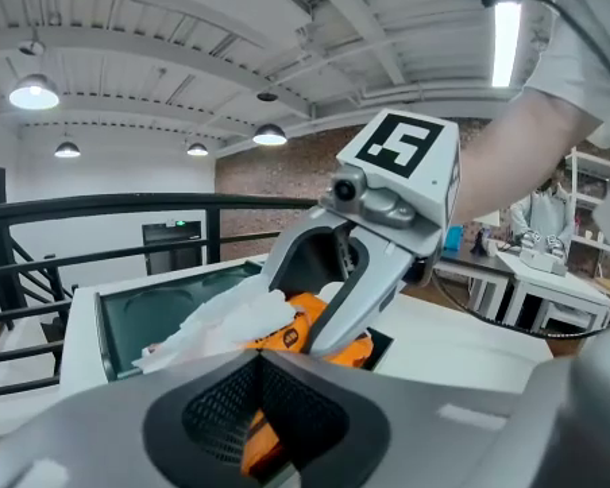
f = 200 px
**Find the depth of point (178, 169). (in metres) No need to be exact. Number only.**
4.9

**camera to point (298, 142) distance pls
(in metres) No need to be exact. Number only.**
4.3

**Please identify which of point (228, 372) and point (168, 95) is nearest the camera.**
point (228, 372)

